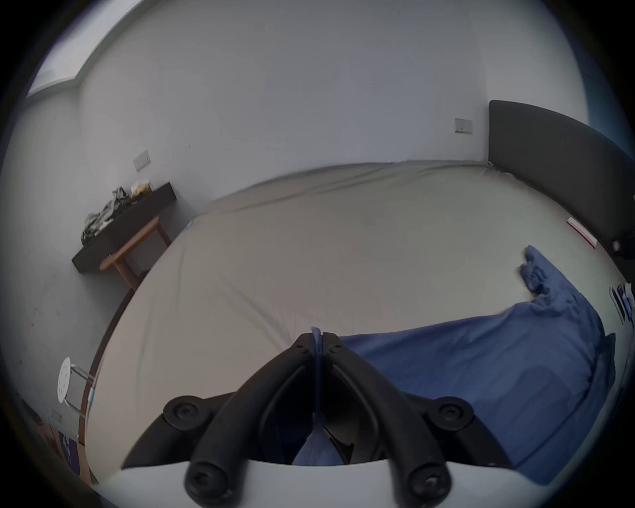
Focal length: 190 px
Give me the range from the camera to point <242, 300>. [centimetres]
Looks like 35.6 cm.
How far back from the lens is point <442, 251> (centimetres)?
Roughly 35.6 cm from the viewpoint.
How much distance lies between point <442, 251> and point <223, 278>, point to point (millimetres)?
It's about 515 mm.
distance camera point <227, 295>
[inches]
Depth: 14.8 in.
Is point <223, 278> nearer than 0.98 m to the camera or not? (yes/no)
yes
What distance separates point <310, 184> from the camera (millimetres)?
It's 830 mm away.
